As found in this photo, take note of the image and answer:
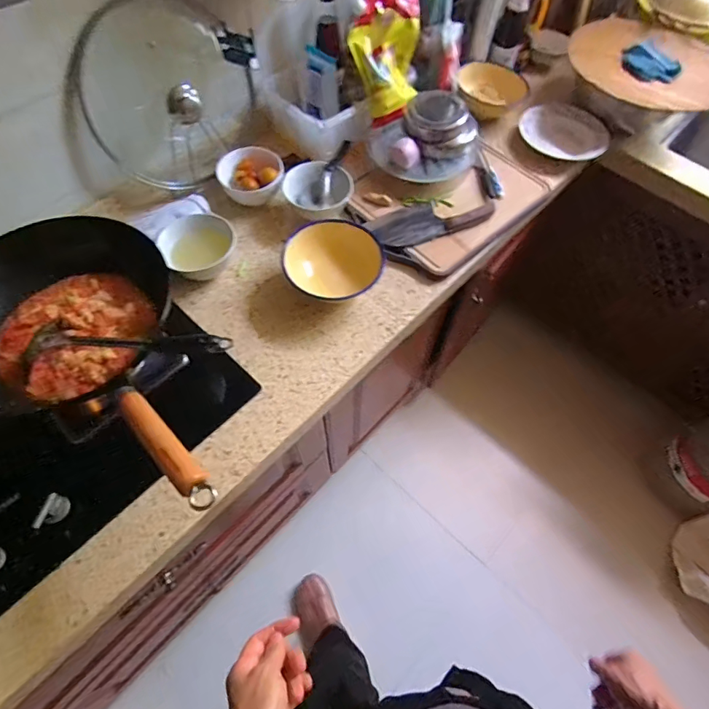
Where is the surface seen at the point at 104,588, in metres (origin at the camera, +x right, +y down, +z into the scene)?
(-0.323, 0.303, 0.572)

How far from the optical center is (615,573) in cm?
128.7

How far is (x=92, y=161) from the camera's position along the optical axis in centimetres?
76.8

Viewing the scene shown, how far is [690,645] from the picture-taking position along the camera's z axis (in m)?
1.177

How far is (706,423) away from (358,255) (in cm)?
114.6

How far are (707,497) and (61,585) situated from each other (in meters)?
1.493

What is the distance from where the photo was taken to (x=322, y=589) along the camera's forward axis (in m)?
1.175

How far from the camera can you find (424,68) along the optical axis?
3.224 feet

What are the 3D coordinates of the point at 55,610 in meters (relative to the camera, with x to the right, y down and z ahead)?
(-0.381, 0.326, 0.564)

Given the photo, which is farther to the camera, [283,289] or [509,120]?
[509,120]

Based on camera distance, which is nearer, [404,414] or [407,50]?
[407,50]

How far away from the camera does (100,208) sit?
822 millimetres

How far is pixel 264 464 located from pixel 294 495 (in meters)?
0.505

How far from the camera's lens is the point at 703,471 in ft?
3.883

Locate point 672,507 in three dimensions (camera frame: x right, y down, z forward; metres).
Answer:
(0.950, 0.458, 1.283)

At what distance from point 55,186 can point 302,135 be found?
0.480 m

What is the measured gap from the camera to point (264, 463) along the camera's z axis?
2.152ft

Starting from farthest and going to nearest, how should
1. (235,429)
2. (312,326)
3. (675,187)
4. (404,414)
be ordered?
1. (404,414)
2. (675,187)
3. (312,326)
4. (235,429)

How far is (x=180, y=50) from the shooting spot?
0.764 metres

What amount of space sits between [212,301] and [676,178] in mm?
1010

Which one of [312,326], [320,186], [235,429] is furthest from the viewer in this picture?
[320,186]

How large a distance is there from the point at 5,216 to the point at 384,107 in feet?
2.429

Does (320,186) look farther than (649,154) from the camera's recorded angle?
No
